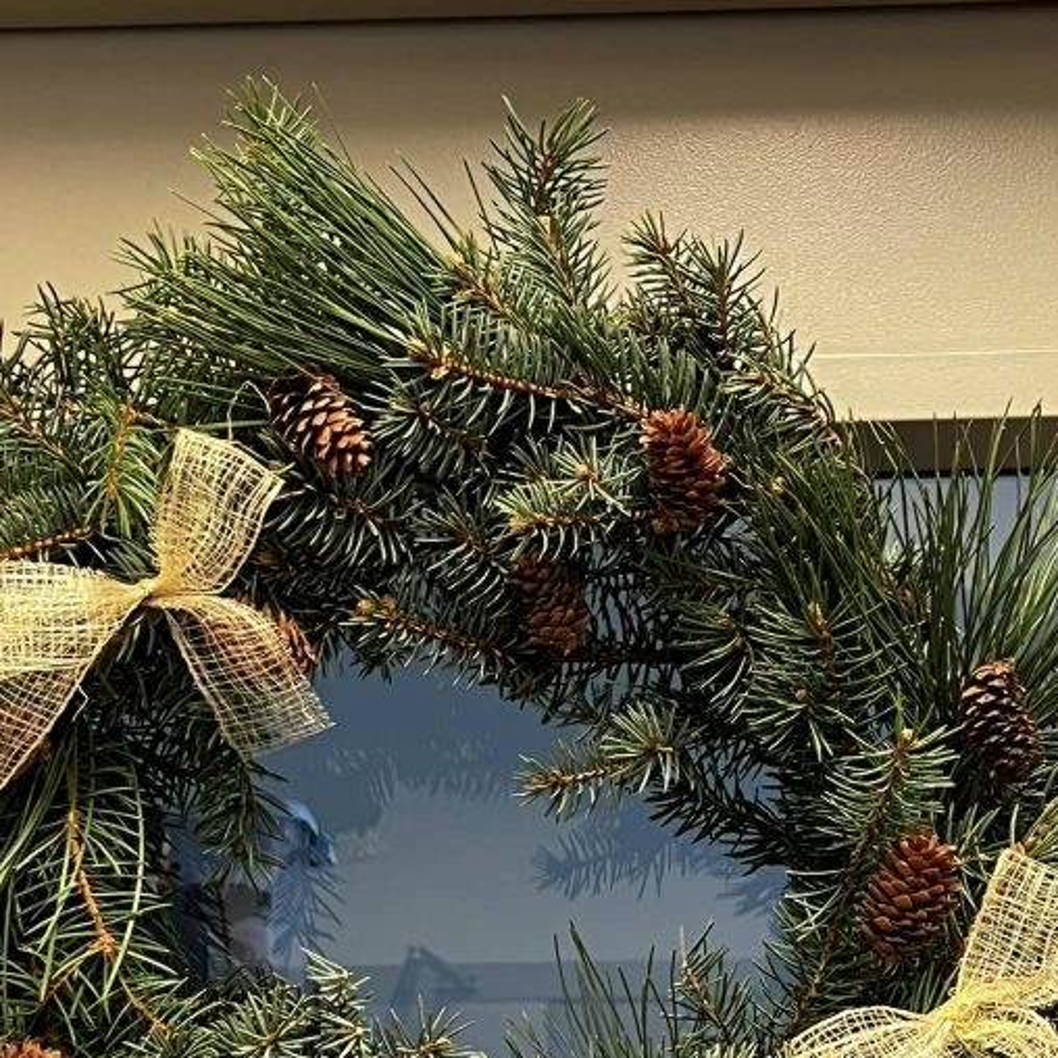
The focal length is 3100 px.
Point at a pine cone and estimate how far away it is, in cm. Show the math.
Position in the image: (913, 898)
Edges: (886, 963), (936, 836)
Size in pixels = √((936 - 886)² + (963 - 836)²) = 136 px
Real size ≈ 4.6 cm
Depth = focal length × real size / size in pixels = 3100 × 4.6 / 136 = 104.9 cm
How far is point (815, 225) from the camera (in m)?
1.301
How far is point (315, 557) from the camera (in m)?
1.134
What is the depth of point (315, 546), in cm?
113.0
